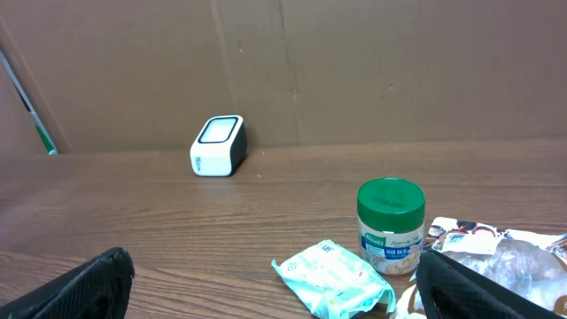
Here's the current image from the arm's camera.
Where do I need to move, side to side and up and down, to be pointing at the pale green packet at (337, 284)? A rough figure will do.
0.05 m right, then 0.15 m down
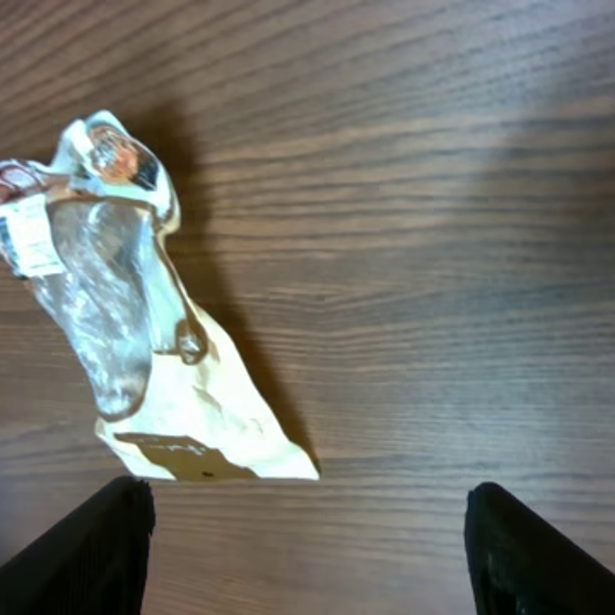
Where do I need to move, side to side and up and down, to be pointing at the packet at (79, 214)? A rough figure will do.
0.12 m left, then 0.00 m up
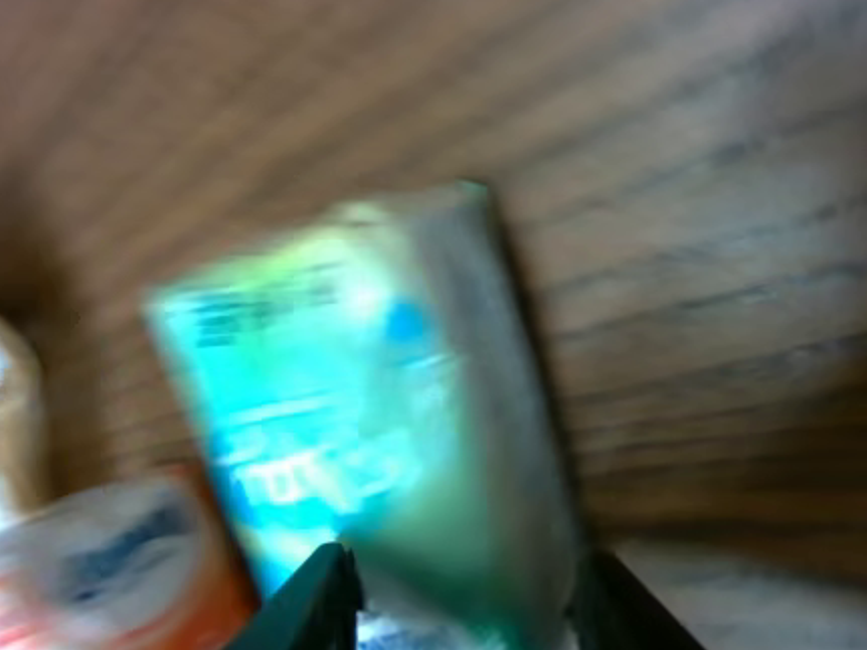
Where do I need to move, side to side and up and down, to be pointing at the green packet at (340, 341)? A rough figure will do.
0.02 m left, then 0.04 m up
